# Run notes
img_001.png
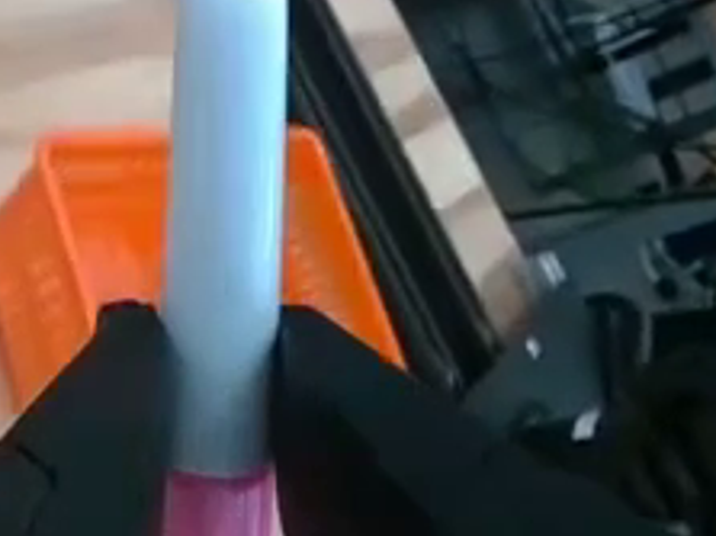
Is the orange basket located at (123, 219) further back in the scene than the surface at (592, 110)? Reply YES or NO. NO
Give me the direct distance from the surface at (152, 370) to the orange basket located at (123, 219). ~302 millimetres
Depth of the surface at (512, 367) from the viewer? ~548 millimetres
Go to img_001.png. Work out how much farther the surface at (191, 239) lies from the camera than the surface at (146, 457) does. ~23 millimetres
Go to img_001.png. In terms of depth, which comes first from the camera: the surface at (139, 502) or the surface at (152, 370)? the surface at (139, 502)
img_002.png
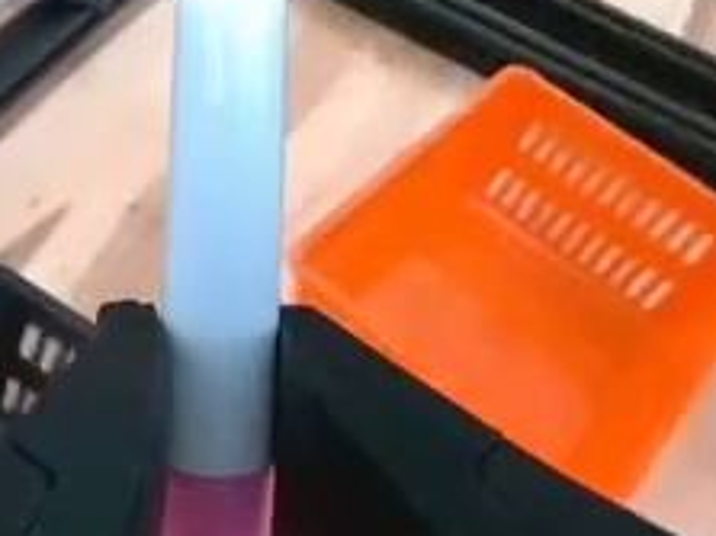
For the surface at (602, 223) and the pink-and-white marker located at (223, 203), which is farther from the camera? the surface at (602, 223)
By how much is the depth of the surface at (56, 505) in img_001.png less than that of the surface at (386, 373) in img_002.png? 28 millimetres
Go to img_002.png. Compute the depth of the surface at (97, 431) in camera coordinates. ~75 millimetres
